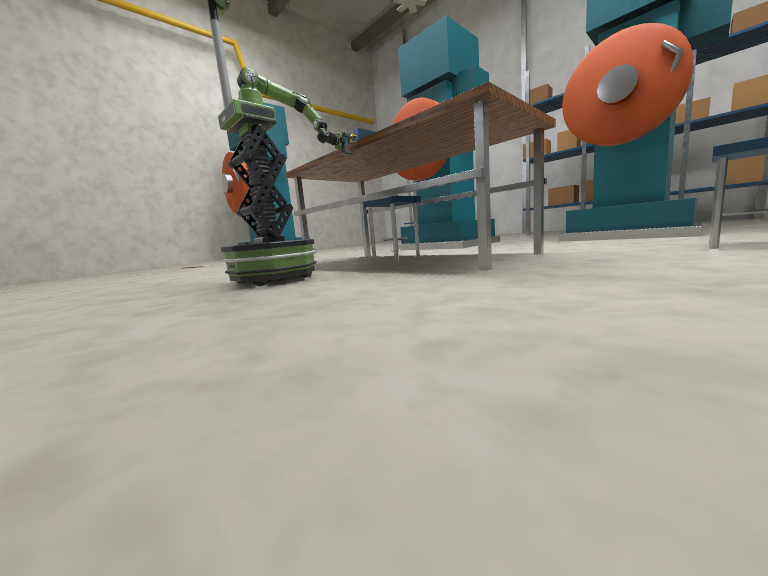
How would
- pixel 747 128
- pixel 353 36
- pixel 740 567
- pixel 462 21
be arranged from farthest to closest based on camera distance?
pixel 353 36
pixel 462 21
pixel 747 128
pixel 740 567

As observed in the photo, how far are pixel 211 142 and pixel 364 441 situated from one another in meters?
6.985

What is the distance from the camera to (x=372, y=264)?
8.030 ft

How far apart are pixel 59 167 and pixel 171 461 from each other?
6.412 meters

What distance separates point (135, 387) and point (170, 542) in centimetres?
41.4

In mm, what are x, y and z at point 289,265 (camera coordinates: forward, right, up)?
(1777, -554, 132)

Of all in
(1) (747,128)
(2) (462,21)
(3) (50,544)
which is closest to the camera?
(3) (50,544)

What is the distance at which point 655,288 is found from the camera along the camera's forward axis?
36.62 inches

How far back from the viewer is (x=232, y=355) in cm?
67.9

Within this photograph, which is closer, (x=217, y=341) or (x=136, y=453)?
(x=136, y=453)

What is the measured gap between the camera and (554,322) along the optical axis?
27.84 inches

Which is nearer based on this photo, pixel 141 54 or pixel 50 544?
pixel 50 544

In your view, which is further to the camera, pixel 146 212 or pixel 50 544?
pixel 146 212

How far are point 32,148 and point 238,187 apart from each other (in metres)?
2.747

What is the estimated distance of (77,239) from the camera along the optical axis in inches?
182.28

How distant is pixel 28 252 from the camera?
4302 mm

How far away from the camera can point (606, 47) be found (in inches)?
98.83

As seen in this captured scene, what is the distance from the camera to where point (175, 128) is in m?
5.377

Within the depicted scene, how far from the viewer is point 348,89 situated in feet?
25.707

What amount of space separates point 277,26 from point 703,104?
7515mm

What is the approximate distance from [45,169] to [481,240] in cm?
622.6

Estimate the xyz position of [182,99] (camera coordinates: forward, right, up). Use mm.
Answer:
(5419, -3603, 3371)

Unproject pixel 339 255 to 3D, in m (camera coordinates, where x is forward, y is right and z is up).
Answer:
(4.052, -0.595, 0.435)
